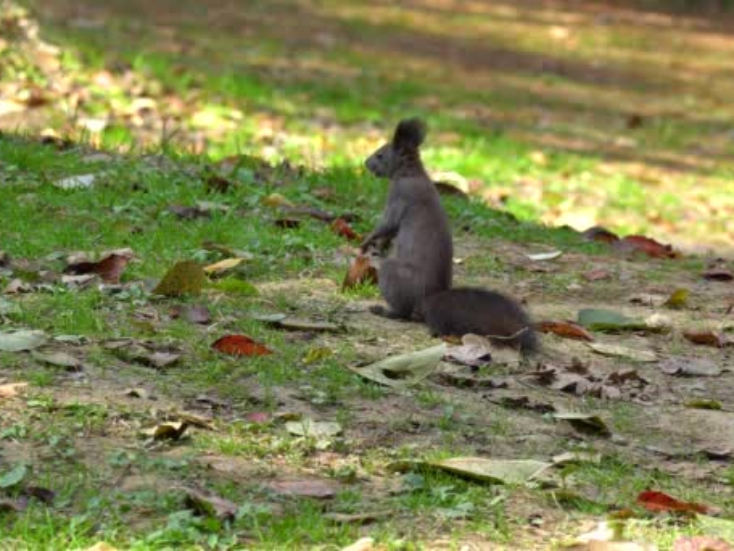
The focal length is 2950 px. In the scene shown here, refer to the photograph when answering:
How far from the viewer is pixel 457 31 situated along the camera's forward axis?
3503 cm

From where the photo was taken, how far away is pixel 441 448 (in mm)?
8086

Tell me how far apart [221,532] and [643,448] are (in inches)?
80.5

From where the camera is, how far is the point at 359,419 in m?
8.43

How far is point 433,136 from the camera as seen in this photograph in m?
22.9

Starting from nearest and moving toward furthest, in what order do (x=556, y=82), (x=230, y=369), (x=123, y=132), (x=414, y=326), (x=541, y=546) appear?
(x=541, y=546), (x=230, y=369), (x=414, y=326), (x=123, y=132), (x=556, y=82)

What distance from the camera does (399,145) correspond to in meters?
12.0

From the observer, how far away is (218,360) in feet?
30.0

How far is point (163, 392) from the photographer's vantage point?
8499mm

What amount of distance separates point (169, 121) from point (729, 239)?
14.5 feet

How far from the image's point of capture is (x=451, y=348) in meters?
9.92

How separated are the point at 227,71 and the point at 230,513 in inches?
735

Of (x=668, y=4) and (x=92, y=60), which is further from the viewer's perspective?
(x=668, y=4)

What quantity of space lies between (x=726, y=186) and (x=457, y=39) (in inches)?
464

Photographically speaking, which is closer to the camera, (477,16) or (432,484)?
(432,484)

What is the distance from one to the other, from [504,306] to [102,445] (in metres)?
2.77

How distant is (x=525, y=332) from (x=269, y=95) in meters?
14.2

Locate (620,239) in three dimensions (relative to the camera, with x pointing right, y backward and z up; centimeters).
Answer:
(127, -1484, 18)

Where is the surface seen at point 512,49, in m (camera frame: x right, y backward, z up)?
(1.64, -33.32, 2.55)

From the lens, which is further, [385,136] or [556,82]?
[556,82]

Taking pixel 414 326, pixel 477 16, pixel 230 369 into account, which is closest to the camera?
pixel 230 369

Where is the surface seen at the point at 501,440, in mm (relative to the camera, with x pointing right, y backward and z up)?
(379, -8321, -465)

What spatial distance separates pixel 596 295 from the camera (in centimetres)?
1239
